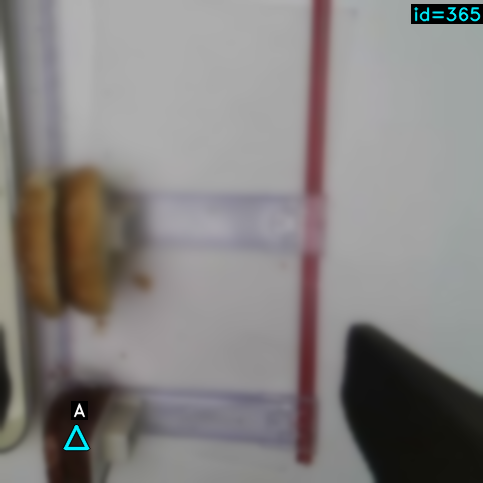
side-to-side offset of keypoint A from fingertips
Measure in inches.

Left by 2.3 inches

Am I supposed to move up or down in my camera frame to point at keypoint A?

Down

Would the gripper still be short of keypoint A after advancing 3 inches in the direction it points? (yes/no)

Yes

